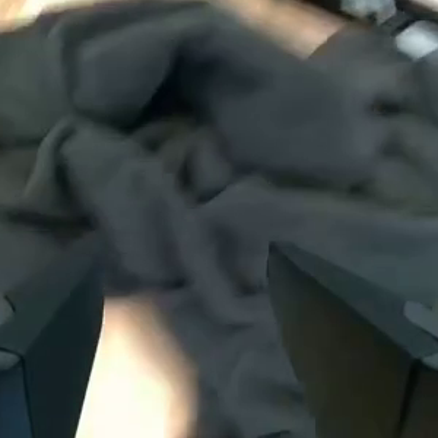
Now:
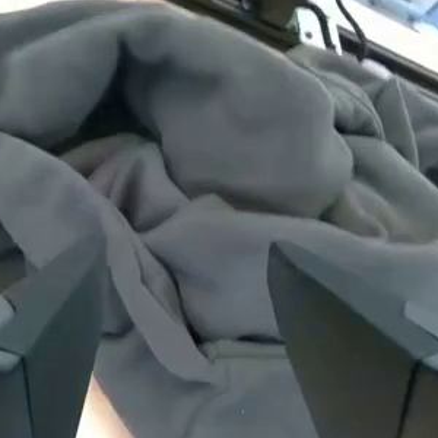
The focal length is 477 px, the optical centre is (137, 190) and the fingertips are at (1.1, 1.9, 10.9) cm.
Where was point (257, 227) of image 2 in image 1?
[293, 204]
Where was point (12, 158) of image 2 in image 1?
[88, 147]
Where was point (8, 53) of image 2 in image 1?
[80, 50]
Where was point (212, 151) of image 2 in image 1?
[256, 136]
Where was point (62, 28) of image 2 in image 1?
[125, 27]
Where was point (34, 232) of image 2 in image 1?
[110, 206]
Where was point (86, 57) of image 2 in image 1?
[147, 56]
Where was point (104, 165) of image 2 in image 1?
[166, 143]
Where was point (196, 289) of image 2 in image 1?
[242, 253]
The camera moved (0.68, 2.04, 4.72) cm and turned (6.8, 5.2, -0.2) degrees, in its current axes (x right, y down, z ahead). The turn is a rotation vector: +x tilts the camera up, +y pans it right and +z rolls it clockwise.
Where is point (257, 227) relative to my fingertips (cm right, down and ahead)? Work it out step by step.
In image 1: (293, 204)
Lens distortion: small
Without the rotation = (293, 204) rotated by (-6.8, -5.2, 0.2) degrees = (248, 261)
Disparity in y = 261 - 227 = 34 px
Pixels from centre = 261 - 190 = 71 px
Depth = (focal length * move down - pixels from centre * move ahead) / disparity = (477 * 2.04 - 71 * 4.72) / 34 = (973.08 - 335.12) / 34 = 637.96 / 34 = 18.8 cm
Right of the camera = (x - centre x) * depth / focal length = (257 - 137) * 18.8 / 477 = 4.7 cm
Down from the camera = (y - centre y) * depth / focal length = (227 - 190) * 18.8 / 477 = 1.5 cm
From the fingertips = (right, down, depth) - fingertips = (4.7, 1.5, 18.8) - (1.1, 1.9, 10.9) = (3.6, -0.4, 7.9) cm
Would the fingertips close on that exact spot? no
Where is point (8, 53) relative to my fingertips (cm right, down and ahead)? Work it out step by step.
In image 1: (80, 50)
Lens distortion: small
Without the rotation = (80, 50) rotated by (-6.8, -5.2, 0.2) degrees = (38, 108)
Disparity in y = 108 - 53 = 55 px
Pixels from centre = 108 - 190 = -82 px
Depth = (focal length * move down - pixels from centre * move ahead) / disparity = (477 * 2.04 - (-82) * 4.72) / 55 = (973.08 - (-387.04)) / 55 = 1360.12 / 55 = 24.7 cm
Right of the camera = (x - centre x) * depth / focal length = (8 - 137) * 24.7 / 477 = -6.7 cm
Down from the camera = (y - centre y) * depth / focal length = (53 - 190) * 24.7 / 477 = -7.1 cm
From the fingertips = (right, down, depth) - fingertips = (-6.7, -7.1, 24.7) - (1.1, 1.9, 10.9) = (-7.8, -9.0, 13.8) cm
Would the fingertips close on that exact spot? no
